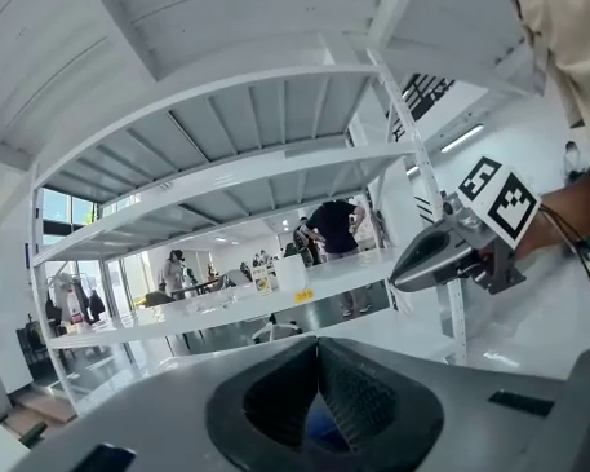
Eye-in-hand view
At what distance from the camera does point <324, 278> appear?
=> 0.644 m
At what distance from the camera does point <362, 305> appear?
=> 2.014 m
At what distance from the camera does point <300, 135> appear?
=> 1.192 m
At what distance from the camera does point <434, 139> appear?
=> 3.322 m
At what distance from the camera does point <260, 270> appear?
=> 0.642 m
